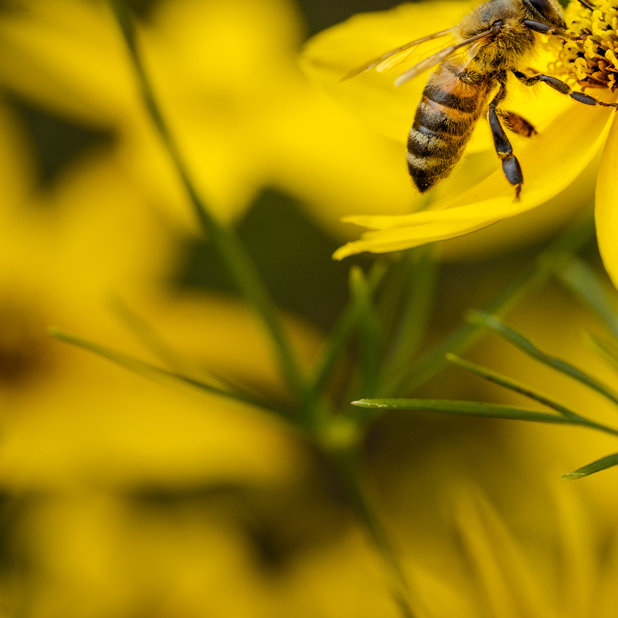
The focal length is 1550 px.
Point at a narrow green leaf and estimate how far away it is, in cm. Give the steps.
Position in the image: (168, 375)
Edge pixels: (47, 331), (290, 414)
Apparent span = √((290 − 47)² + (414 − 331)²) = 257 px
Real span ≈ 1.4 cm
Depth = focal length × real span / apparent span = 1550 × 1.4 / 257 = 8.4 cm
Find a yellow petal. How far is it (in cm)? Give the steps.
Position in the image: (495, 190)
Edge pixels: (337, 257), (612, 117)
Apparent span = √((612 − 337)² + (257 − 117)²) = 309 px
Real span ≈ 1.6 cm
Depth = focal length × real span / apparent span = 1550 × 1.6 / 309 = 8.0 cm
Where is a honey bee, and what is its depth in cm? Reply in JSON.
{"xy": [481, 79], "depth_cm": 9.7}
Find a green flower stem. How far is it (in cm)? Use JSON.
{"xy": [171, 144], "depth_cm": 9.0}
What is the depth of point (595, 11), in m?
0.087
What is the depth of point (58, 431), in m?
0.115
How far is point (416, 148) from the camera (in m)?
0.092
